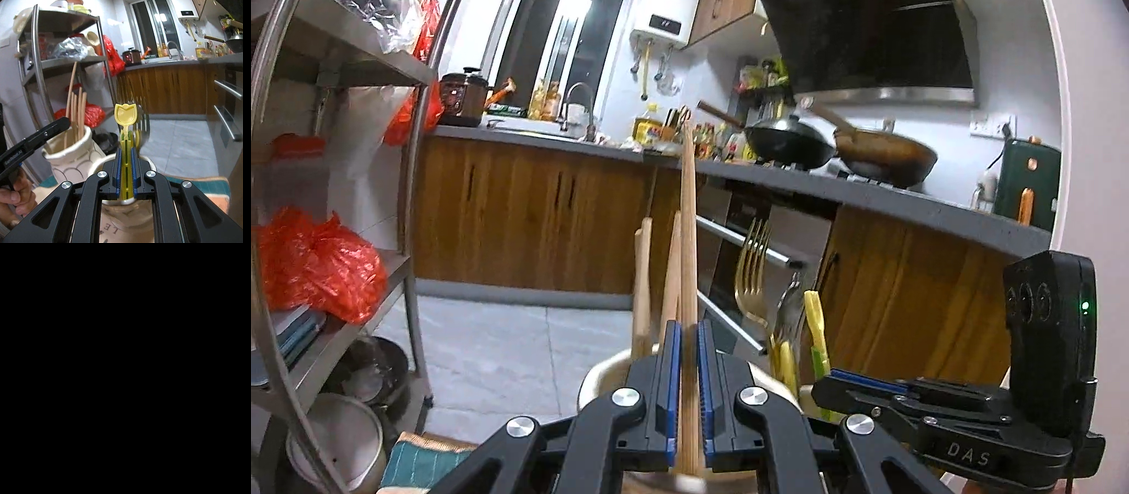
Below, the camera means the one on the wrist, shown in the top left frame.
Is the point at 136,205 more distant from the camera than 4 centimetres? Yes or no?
Yes
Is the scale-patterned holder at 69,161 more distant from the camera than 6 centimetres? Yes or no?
Yes
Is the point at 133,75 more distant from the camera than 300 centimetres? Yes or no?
No
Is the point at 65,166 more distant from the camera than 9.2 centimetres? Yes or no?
Yes
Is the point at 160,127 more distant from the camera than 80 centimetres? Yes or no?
Yes
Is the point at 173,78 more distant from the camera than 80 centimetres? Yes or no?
Yes
